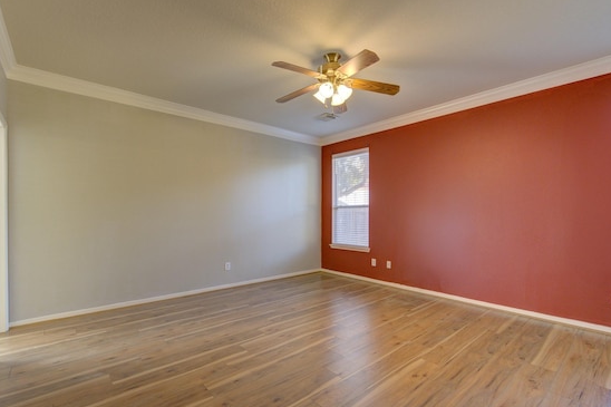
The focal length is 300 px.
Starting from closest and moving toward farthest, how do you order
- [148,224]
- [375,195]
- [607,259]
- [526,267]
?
1. [607,259]
2. [526,267]
3. [148,224]
4. [375,195]

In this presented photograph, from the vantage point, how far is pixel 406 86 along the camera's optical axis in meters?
3.40

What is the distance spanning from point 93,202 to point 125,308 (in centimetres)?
131

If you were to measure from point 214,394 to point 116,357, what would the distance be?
1.07 metres

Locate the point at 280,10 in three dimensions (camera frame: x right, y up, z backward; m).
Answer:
(-0.17, 1.38, -2.21)

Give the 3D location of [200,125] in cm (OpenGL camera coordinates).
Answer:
(-150, 111, -440)

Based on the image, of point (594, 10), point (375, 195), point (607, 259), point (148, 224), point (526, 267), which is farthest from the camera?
point (375, 195)

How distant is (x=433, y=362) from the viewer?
86.4 inches

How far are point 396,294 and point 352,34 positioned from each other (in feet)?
10.8

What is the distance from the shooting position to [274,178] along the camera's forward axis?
5198 millimetres

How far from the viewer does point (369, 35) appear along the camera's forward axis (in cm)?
244

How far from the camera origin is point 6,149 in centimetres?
308

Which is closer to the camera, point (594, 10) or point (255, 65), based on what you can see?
point (594, 10)

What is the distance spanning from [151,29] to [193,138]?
1935mm

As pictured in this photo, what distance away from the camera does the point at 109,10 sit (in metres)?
2.29

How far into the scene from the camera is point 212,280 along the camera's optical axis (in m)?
4.43

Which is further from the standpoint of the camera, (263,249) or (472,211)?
(263,249)

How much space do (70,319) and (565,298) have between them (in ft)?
17.3

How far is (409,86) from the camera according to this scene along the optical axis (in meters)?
3.39

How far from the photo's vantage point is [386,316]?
3252mm

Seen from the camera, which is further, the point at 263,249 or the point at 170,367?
the point at 263,249

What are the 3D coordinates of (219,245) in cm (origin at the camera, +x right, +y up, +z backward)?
(-129, -65, -452)

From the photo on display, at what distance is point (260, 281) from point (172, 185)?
2017 millimetres
